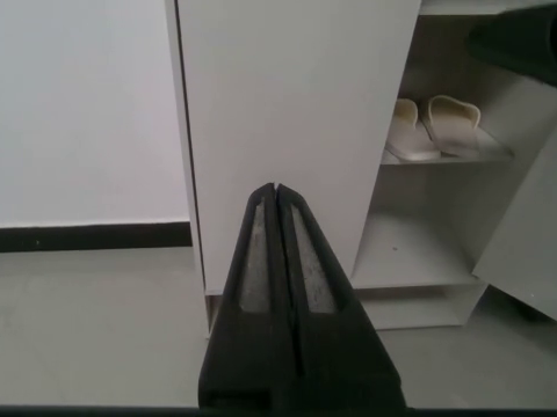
The camera depth at point (98, 178) is 720 millimeters.
Out of point (194, 353) and point (323, 89), the one further from the camera is point (194, 353).
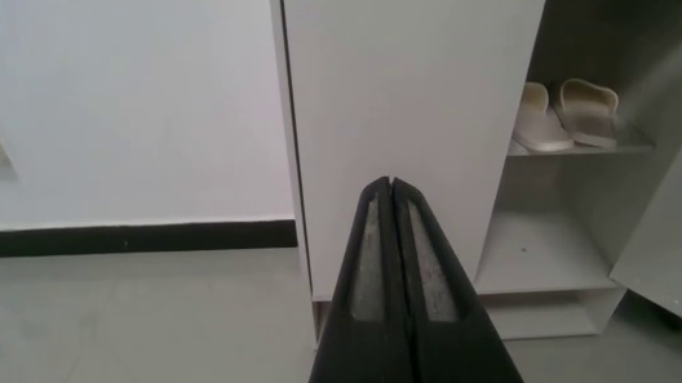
The camera depth at the floor at (137, 321) is 739 millimeters.
Out of point (244, 89) and point (91, 281), the one further from the camera is point (91, 281).
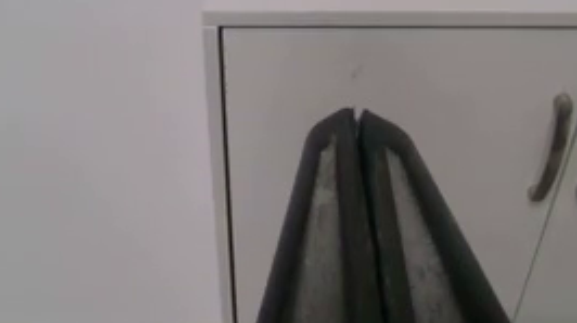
The camera depth at point (510, 85) is 437 millimeters.
Out of point (486, 226) and point (70, 20), the one further from the camera is point (70, 20).
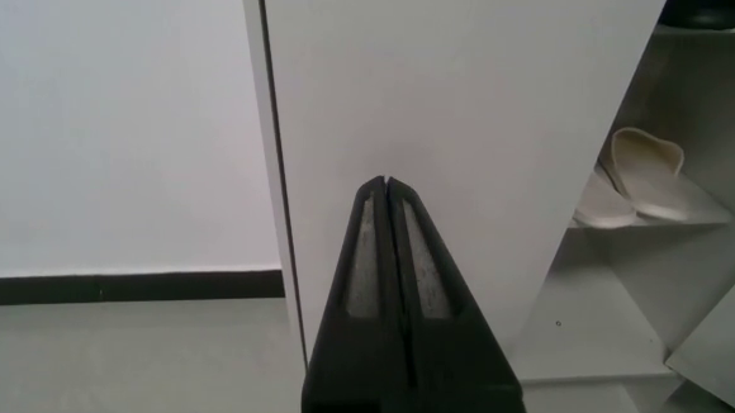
The camera depth at the white slippers at (644, 177) is 469 millimeters.
Out of point (611, 331) and point (491, 82), the one further from the camera is point (611, 331).
